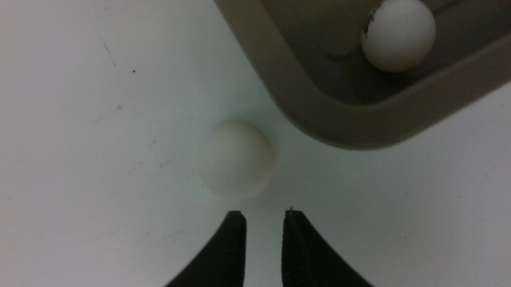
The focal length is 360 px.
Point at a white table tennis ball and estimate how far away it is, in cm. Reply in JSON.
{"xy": [236, 158], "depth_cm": 20.6}
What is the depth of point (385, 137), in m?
0.12
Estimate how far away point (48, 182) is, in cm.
20.1
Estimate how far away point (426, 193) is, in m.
0.21
